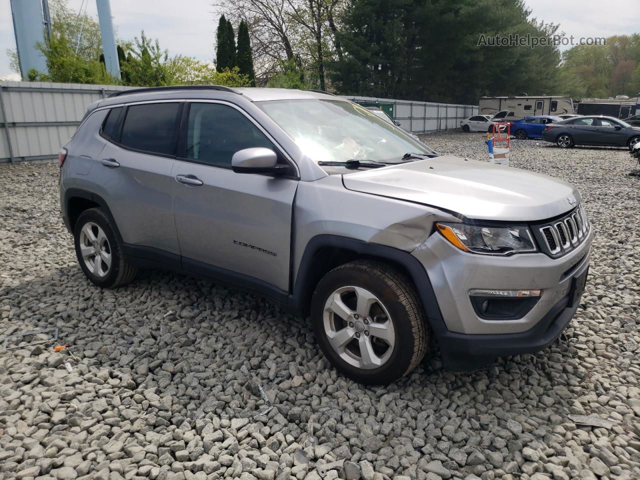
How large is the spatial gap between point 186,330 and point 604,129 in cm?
2229

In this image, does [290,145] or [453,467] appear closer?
[453,467]

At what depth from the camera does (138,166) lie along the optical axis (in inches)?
161

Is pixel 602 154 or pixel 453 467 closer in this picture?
pixel 453 467

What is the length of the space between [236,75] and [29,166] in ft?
45.6

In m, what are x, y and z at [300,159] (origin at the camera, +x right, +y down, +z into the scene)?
(-0.12, -0.51, 3.26)

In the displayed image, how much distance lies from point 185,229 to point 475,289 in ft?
7.13

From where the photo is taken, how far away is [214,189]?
3.57m

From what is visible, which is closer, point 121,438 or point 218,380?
point 121,438

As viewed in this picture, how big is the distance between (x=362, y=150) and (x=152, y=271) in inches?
104

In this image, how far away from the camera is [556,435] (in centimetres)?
276

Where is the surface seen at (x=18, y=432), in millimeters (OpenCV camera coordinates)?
(-1631, 1039, 2791)

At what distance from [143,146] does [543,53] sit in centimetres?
5272

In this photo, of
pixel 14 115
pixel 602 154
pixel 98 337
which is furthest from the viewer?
pixel 602 154

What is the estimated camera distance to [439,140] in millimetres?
27844

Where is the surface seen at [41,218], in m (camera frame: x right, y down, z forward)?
(-4.25, -0.33, 7.89)

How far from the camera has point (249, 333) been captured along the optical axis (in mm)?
3881

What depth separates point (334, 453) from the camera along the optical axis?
2639mm

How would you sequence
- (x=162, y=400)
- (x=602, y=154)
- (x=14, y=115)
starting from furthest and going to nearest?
(x=602, y=154) > (x=14, y=115) > (x=162, y=400)

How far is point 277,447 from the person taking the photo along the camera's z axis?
270cm

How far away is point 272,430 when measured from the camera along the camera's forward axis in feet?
9.28

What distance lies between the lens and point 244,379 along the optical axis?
10.8 ft

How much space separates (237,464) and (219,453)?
0.45 ft
